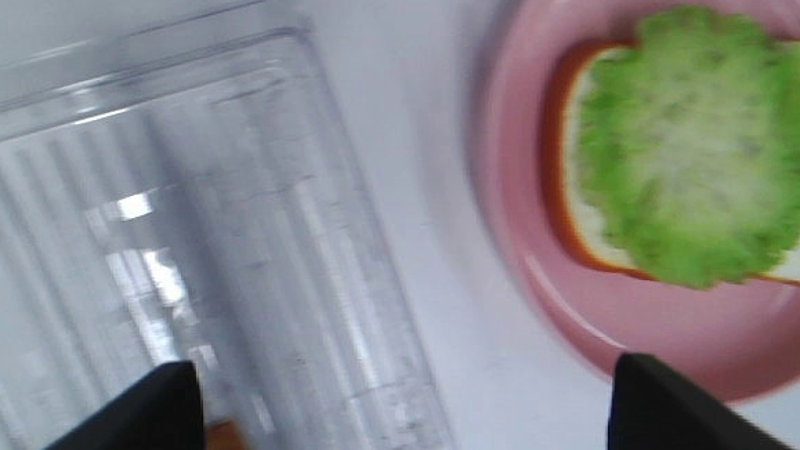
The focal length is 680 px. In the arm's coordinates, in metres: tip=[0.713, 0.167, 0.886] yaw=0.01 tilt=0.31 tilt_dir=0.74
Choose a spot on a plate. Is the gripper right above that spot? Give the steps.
Plate: at (748, 338)
Spot straight below the gripper: (304, 245)
Gap right in the image ≈ 0.205 m
Gap up in the image ≈ -0.047 m
Image right, in the arm's axes = (cos(yaw), sin(yaw)) = (cos(0.01), sin(0.01)) = (1.000, 0.010)
Image up, in the arm's axes = (-sin(yaw), cos(yaw)) = (-0.010, 1.000)
Move = gap right × image right + gap up × image up = 0.205 × (1.000, 0.010) + (-0.047) × (-0.010, 1.000) = (0.205, -0.045) m
Target = tip + move = (0.713, 0.167) + (0.205, -0.045) = (0.918, 0.122) m
Distance to move = √(0.205² + (-0.045)²) = 0.210 m
Lined up (within 0.02 m)? 0.210 ≥ 0.02, so no
